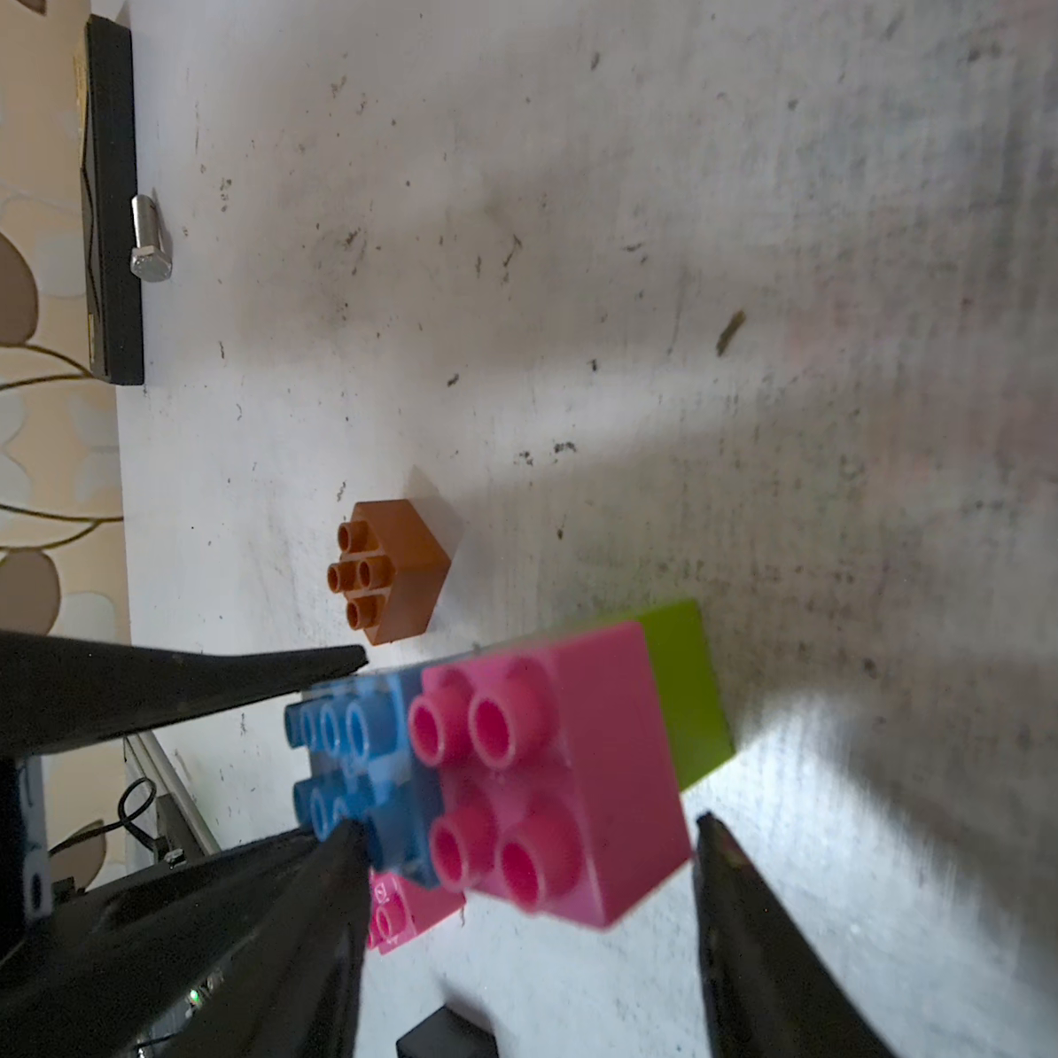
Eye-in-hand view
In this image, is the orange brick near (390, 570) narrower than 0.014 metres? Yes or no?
no
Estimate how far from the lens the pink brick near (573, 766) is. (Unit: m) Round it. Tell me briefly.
I'd estimate 0.07 metres.
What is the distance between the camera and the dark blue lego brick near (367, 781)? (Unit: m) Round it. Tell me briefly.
It's about 0.10 metres away.
